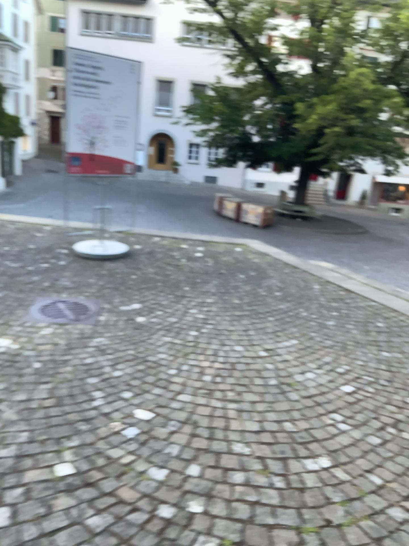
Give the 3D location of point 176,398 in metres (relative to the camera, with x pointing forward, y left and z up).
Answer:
(2.59, 0.15, -0.74)

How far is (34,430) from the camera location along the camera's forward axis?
2.17 m

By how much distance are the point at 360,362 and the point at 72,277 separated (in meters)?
2.90

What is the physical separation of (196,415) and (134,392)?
41 cm

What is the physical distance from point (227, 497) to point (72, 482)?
2.06ft

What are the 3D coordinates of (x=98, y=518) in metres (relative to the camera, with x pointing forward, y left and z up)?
(1.68, 0.38, -0.91)

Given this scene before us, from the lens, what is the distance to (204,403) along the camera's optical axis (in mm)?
2570

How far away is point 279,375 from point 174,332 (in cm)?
94

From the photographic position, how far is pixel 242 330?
3730mm

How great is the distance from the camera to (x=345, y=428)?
2434 mm

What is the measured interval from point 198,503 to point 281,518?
32cm

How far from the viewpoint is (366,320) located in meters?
4.22

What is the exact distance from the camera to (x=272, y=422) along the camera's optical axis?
243cm

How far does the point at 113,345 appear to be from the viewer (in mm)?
3270

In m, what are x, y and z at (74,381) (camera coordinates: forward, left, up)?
(2.69, 0.76, -0.67)

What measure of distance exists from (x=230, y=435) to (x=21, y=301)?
2483 mm

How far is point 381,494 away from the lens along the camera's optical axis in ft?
6.48

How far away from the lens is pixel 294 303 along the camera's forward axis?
452cm
